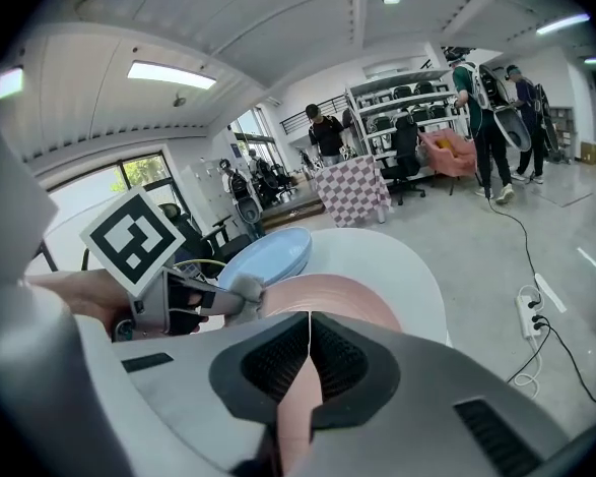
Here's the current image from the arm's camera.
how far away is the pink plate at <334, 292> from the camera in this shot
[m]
About 0.21 metres.
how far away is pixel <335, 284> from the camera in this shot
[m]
About 0.20 metres.
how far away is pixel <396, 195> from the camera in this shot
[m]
About 1.96 metres.
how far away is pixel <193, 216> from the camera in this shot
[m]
About 2.83 metres.
